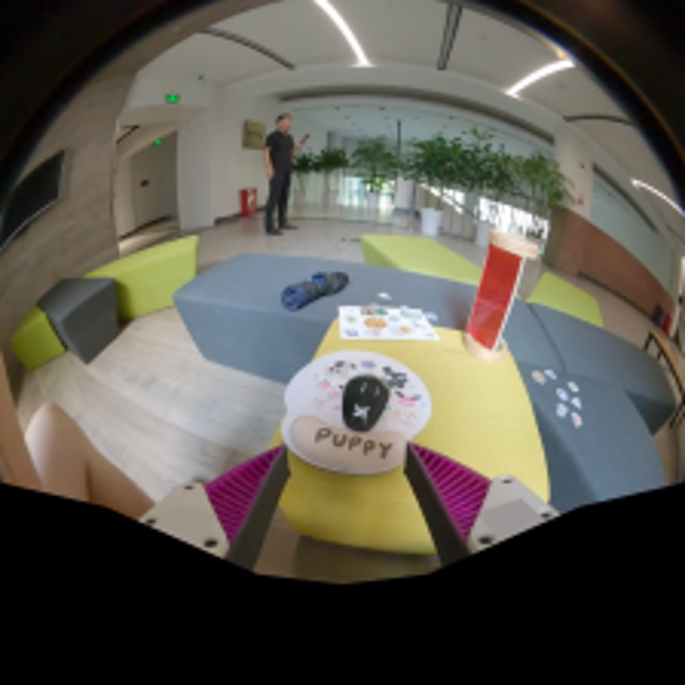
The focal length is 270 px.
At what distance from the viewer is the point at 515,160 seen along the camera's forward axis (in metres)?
2.608

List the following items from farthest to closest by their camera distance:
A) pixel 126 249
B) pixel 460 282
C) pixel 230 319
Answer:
pixel 126 249
pixel 460 282
pixel 230 319

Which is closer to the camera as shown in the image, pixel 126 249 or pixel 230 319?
pixel 230 319

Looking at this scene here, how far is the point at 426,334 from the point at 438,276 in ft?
1.825

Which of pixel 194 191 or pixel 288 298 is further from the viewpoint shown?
pixel 194 191

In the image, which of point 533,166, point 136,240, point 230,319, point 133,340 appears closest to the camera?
point 230,319

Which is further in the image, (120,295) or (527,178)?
(527,178)

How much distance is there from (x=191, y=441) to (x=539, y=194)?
16.036ft

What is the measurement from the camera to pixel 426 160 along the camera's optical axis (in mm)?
3015

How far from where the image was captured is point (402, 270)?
1.047 meters

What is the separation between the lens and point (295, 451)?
12.51 inches

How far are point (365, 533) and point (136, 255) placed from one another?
2.123 meters

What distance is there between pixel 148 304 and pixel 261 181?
489.2 cm

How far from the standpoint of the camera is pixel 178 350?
117.2cm

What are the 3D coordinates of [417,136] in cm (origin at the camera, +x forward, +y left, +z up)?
(485.8, -181.4, 500.9)

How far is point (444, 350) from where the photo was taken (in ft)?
1.745

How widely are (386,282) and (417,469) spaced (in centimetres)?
85.5

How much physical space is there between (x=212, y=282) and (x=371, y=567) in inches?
42.02

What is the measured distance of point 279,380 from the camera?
102.2cm

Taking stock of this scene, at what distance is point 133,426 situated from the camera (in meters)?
0.758

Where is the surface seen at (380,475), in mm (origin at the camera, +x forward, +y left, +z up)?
(309, -48, -171)

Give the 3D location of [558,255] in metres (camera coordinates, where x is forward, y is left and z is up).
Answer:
(3.585, -4.074, 1.636)

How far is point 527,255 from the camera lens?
0.365 metres
